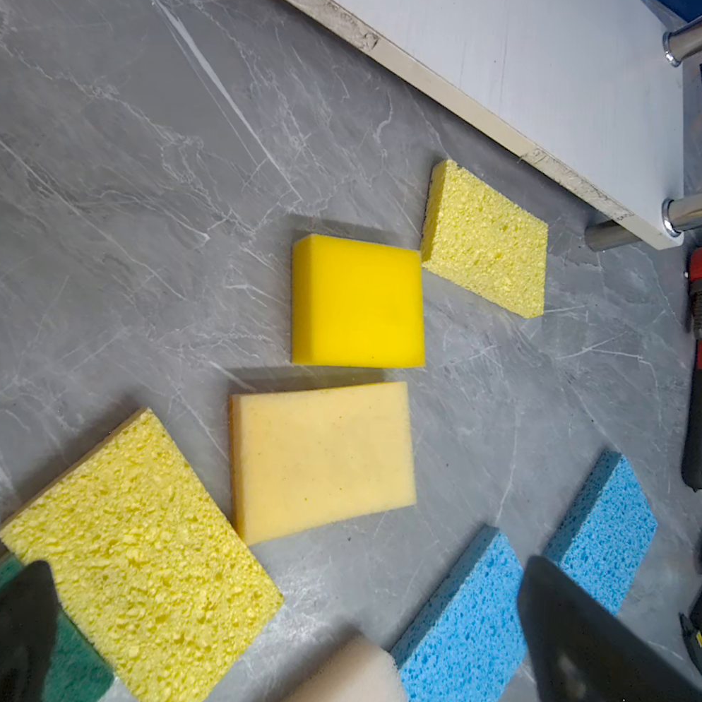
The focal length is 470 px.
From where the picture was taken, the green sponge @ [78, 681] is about 19.6 cm away.
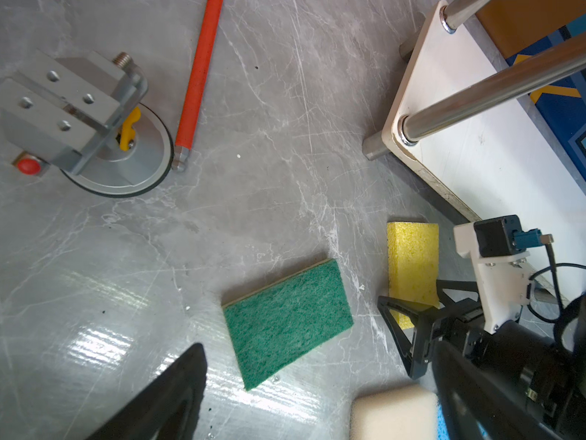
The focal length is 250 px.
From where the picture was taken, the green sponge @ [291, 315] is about 22.5 cm away.
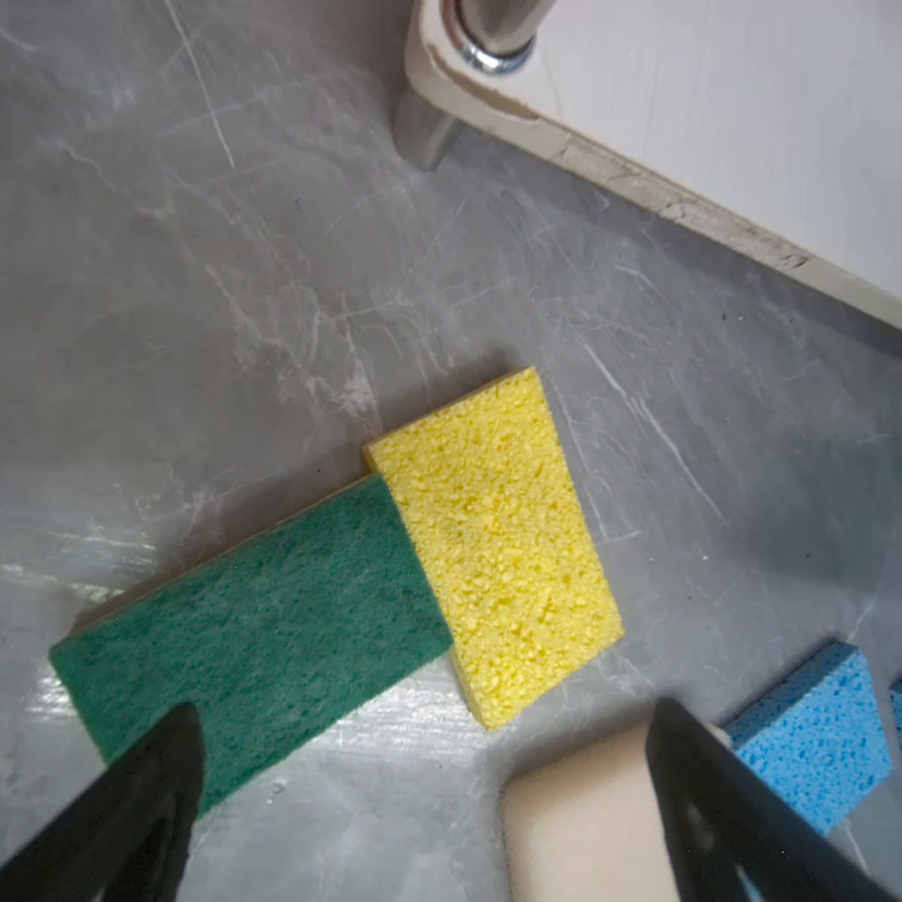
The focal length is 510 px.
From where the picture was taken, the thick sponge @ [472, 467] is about 19.8 cm away.
